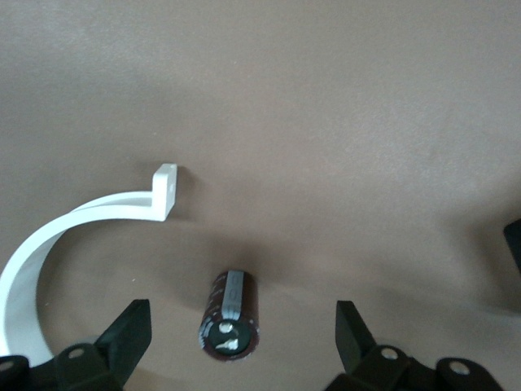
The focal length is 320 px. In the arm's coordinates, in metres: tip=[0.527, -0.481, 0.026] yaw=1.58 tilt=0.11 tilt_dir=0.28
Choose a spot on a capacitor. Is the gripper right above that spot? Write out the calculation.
Capacitor: pixel (230, 315)
Going straight down, the gripper lands at: (243, 318)
Offset right in the image ≈ -0.006 m
Offset up in the image ≈ 0.009 m
Image right, in the arm's axes = (cos(yaw), sin(yaw)) = (cos(1.58), sin(1.58)) = (-0.009, 1.000)
Image up, in the arm's axes = (-sin(yaw), cos(yaw)) = (-1.000, -0.009)
Move = offset right * image right + offset up * image up = -0.006 * (-0.009, 1.000) + 0.009 * (-1.000, -0.009) = (-0.009, -0.006) m
Goal = tip + move = (0.527, -0.481) + (-0.009, -0.006) = (0.518, -0.487) m
Distance to move = sqrt((-0.009)^2 + (-0.006)^2) = 0.011 m
Lined up (within 0.02 m)? 0.011 < 0.02, so yes
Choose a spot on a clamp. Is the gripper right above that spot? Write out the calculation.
Clamp: pixel (75, 217)
Going straight down, the gripper lands at: (243, 318)
Offset right in the image ≈ -0.085 m
Offset up in the image ≈ 0.054 m
Image right, in the arm's axes = (cos(yaw), sin(yaw)) = (cos(1.58), sin(1.58)) = (-0.009, 1.000)
Image up, in the arm's axes = (-sin(yaw), cos(yaw)) = (-1.000, -0.009)
Move = offset right * image right + offset up * image up = -0.085 * (-0.009, 1.000) + 0.054 * (-1.000, -0.009) = (-0.053, -0.085) m
Goal = tip + move = (0.527, -0.481) + (-0.053, -0.085) = (0.474, -0.566) m
Distance to move = sqrt((-0.053)^2 + (-0.085)^2) = 0.100 m
Lined up (within 0.02 m)? 0.100 >= 0.02, so no
